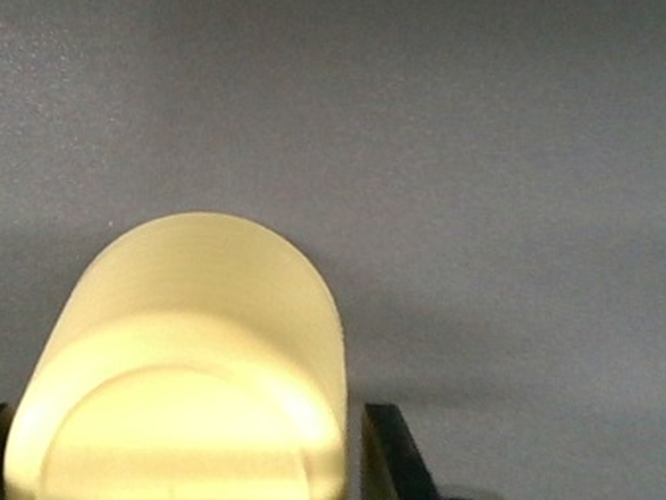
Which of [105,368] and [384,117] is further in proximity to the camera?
[384,117]

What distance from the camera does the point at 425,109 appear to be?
204 mm

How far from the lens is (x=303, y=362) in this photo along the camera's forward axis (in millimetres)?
131

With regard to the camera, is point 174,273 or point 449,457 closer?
point 174,273

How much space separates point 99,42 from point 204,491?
121 millimetres

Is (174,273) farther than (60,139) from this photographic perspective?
No

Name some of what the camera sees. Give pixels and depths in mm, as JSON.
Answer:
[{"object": "yellow plastic cup", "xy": [180, 439], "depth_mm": 121}]

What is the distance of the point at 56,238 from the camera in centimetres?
19.5

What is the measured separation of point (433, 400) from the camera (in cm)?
21.5

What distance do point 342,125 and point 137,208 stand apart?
0.058 meters

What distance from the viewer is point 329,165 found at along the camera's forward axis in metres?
0.203

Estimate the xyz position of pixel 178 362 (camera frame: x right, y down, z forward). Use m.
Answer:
(-0.024, 0.018, 0.119)

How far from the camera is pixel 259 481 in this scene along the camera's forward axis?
12.3 cm

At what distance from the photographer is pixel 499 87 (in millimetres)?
206

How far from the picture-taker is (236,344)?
4.84 inches

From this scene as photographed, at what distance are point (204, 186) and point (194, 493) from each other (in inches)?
3.72

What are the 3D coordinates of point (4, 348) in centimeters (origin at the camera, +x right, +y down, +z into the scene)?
(-8.7, 2.7, 19.7)
